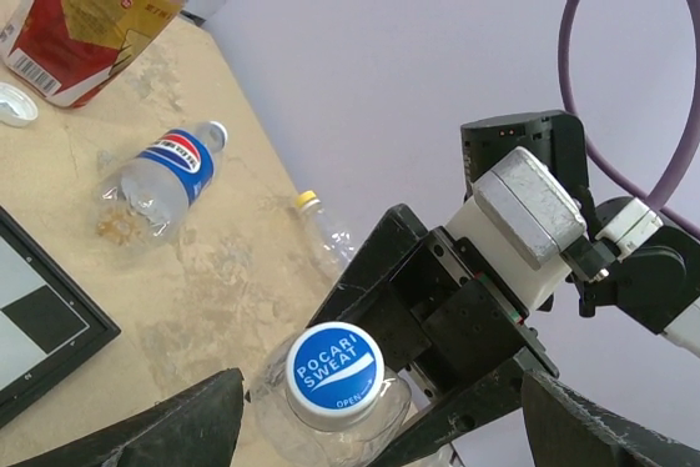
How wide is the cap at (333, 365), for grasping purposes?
3 centimeters.
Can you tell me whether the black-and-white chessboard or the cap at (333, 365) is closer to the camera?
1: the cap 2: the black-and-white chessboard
1
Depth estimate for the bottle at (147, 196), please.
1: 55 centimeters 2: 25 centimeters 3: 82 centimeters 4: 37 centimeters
4
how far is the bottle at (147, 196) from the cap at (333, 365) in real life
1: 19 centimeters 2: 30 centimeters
2
